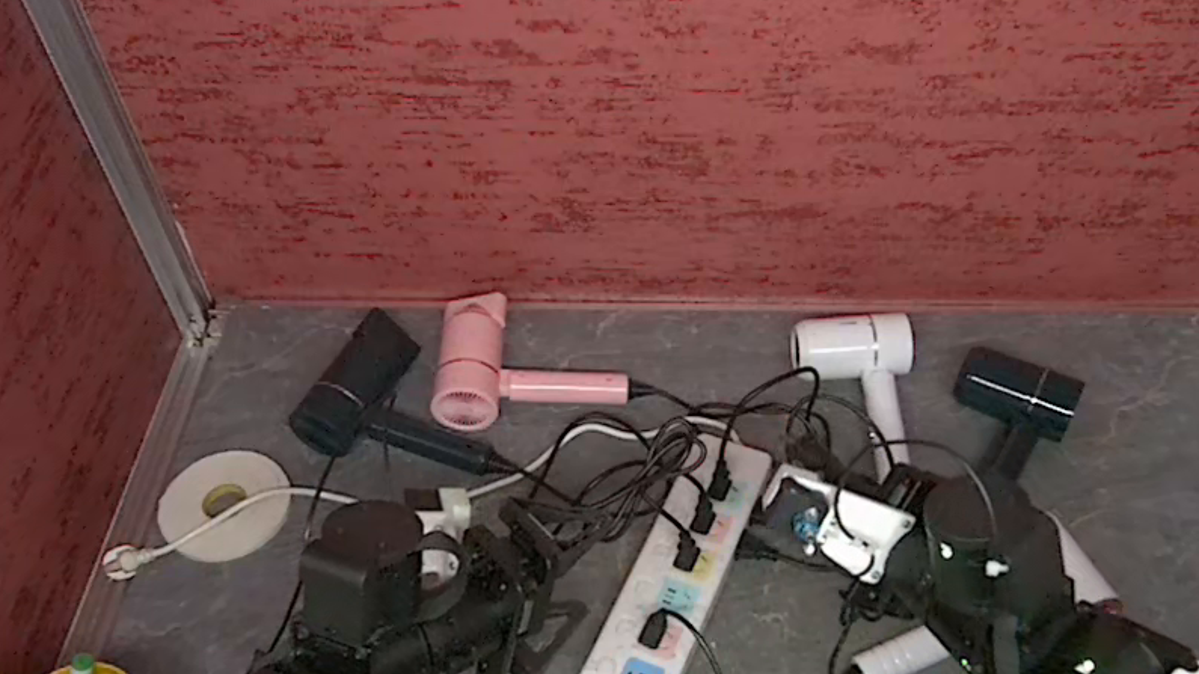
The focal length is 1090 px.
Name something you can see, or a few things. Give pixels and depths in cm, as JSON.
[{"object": "black hair dryer", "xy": [331, 416], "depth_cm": 107.1}]
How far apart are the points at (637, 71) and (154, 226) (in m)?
0.540
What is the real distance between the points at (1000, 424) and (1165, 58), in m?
0.377
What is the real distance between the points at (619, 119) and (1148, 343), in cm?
63.3
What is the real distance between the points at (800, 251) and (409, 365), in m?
0.441
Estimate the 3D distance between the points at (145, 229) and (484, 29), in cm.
44.0
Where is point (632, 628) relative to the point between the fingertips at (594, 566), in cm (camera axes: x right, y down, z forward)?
2.2, 7.6, 15.8
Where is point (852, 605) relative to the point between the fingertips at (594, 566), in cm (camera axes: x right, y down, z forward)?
17.5, 1.6, -7.2
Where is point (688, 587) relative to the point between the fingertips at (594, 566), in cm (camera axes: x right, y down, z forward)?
7.1, 4.5, 18.8
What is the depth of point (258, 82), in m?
1.041
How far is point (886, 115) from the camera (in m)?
1.059
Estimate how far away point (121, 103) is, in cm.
105.4
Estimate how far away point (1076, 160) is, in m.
1.103
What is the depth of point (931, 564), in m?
0.617
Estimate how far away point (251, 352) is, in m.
1.201
